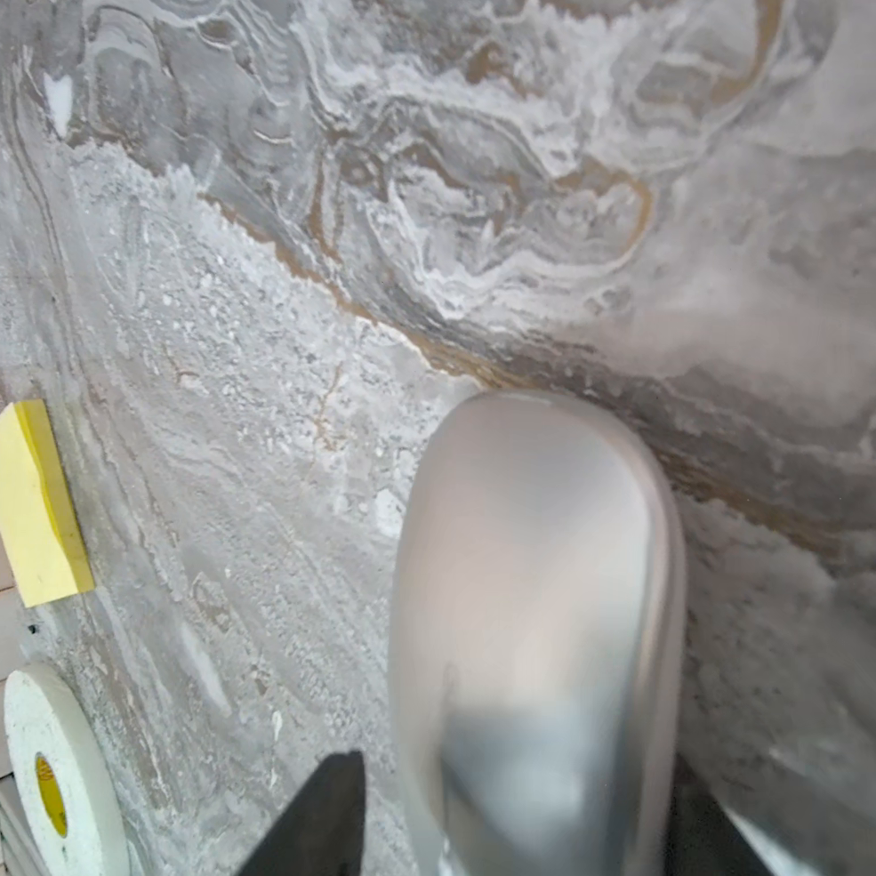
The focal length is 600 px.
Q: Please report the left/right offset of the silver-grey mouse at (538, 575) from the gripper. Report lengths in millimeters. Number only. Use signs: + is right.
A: +3
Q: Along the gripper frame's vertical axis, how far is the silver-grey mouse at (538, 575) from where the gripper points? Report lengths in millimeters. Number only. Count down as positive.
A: -37
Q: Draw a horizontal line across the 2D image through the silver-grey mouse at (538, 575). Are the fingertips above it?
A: no
